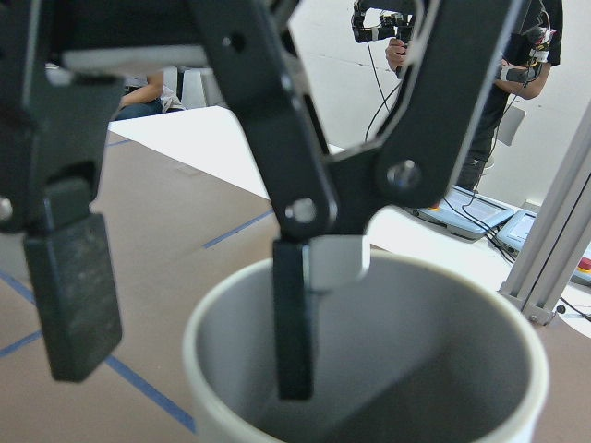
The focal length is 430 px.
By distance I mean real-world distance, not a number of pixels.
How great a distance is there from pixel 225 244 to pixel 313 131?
0.55 meters

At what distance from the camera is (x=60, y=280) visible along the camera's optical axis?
103mm

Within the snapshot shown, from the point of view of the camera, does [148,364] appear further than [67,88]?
Yes

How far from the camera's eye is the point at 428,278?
0.436 feet

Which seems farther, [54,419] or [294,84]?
[54,419]

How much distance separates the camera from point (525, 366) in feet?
0.34

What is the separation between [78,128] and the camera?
0.10 meters

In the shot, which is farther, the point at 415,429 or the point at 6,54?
the point at 415,429

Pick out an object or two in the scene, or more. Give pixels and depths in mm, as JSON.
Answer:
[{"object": "cup", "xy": [517, 360], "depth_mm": 108}]

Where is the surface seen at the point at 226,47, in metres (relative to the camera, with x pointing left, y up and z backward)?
(0.013, 0.032, -0.080)

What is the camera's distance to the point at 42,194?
0.324 feet

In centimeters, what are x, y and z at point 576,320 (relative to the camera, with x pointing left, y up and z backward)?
(-48.8, -17.6, -74.1)

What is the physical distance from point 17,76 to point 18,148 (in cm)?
1.5

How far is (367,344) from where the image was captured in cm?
14.8

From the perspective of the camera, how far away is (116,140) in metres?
0.93

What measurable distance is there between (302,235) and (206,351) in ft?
0.15

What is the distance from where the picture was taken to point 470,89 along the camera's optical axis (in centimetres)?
7.7

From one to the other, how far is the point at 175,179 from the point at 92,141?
71.5cm
